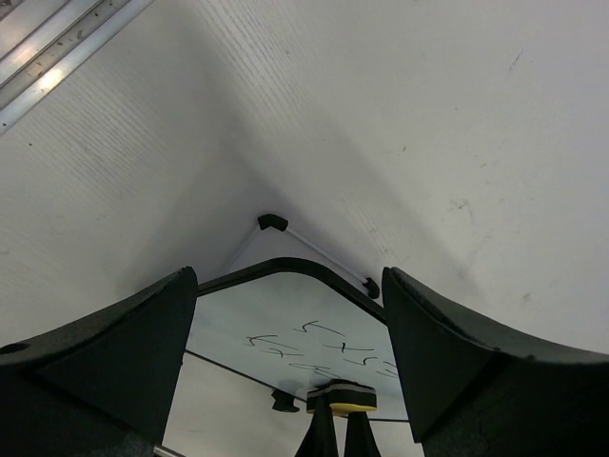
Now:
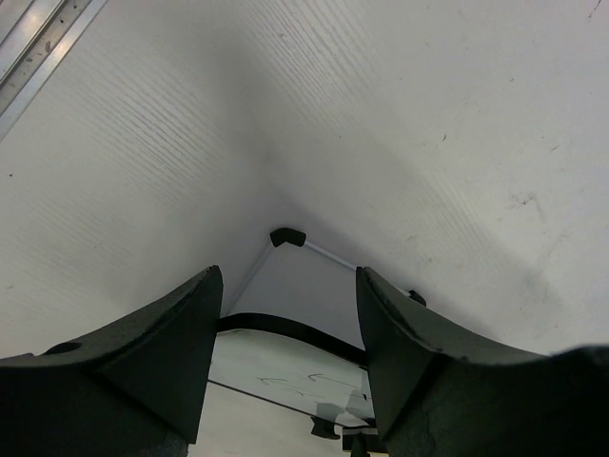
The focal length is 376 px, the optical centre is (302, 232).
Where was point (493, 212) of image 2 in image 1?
[437, 213]
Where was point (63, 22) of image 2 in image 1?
[97, 15]
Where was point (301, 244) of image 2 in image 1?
[283, 229]
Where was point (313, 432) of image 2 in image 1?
[274, 407]
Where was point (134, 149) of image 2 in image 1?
[150, 132]
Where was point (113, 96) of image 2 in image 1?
[139, 85]
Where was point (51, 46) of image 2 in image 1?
[83, 35]
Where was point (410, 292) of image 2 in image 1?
[368, 279]
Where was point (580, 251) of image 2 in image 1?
[499, 251]
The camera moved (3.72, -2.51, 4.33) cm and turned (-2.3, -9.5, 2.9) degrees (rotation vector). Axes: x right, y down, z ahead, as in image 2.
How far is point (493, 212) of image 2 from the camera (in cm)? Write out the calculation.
In image 1: (437, 213)
Lens distortion: small
Without the rotation = (437, 213) rotated by (2.3, 9.5, -2.9) degrees = (511, 187)
Parallax in y = 187 - 212 = -25 px
Pixels from centre = 187 - 232 = -45 px
Depth = (focal length * move down - pixels from centre * move ahead) / parallax = (376 * (-2.51) - (-45) * 4.33) / (-25) = (-943.76 - (-194.85)) / (-25) = -748.91 / (-25) = 30.0 cm
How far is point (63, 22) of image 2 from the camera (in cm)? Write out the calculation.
In image 1: (97, 15)
Lens distortion: small
Without the rotation = (97, 15) rotated by (2.3, 9.5, -2.9) degrees = (158, 20)
Parallax in x = 158 - 63 = 95 px
Pixels from centre = 158 - 302 = -144 px
Depth = (focal length * move right - pixels from centre * move ahead) / parallax = (376 * 3.72 - (-144) * 4.33) / 95 = (1398.72 - (-623.52)) / 95 = 2022.24 / 95 = 21.3 cm
